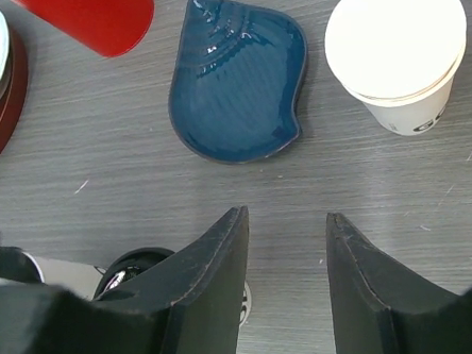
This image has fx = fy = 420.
Robot, how far are your fingertips from the lid at pixel column 395, row 31?
Answer: Measured at the fingertips, my distance to the lid at pixel column 395, row 31 is 6.8 inches.
